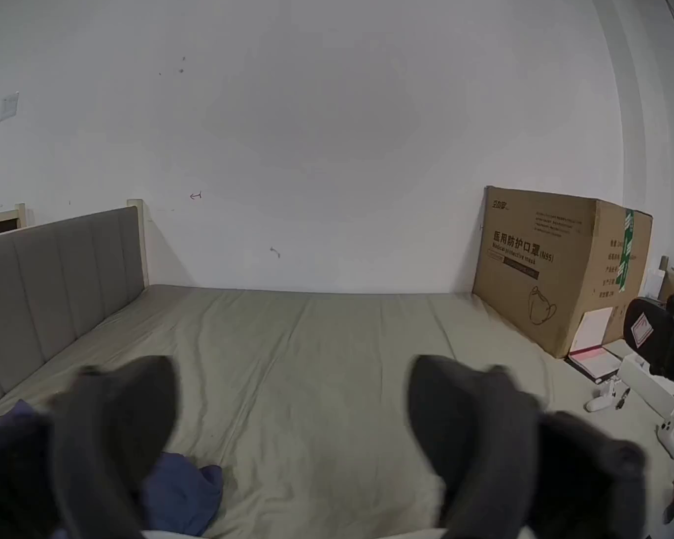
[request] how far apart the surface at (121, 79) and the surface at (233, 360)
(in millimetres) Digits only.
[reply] 1261
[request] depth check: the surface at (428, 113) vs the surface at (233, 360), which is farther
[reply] surface at (428, 113)
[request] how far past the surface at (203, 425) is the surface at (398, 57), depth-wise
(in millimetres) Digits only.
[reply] 477
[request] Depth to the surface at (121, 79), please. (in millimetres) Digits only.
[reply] 769
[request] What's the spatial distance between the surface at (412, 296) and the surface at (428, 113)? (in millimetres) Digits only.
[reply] 767
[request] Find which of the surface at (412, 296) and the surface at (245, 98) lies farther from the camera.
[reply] surface at (412, 296)
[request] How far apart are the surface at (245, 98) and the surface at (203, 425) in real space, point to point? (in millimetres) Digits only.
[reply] 1075
